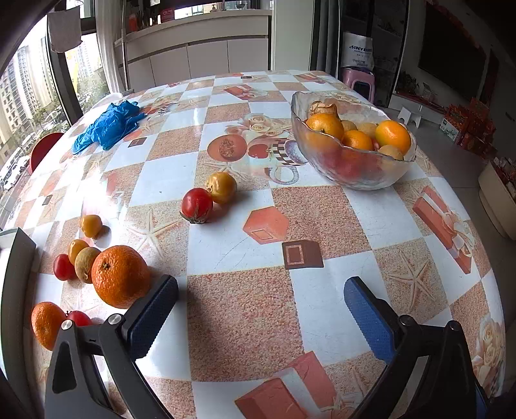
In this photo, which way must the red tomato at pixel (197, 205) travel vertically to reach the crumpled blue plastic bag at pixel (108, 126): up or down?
up
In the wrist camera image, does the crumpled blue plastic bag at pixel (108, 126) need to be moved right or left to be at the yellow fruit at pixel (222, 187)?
right
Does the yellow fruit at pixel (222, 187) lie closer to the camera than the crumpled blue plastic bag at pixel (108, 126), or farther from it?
closer
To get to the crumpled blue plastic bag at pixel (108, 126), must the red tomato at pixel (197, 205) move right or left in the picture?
left
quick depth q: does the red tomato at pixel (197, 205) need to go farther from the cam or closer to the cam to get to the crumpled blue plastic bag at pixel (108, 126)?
farther
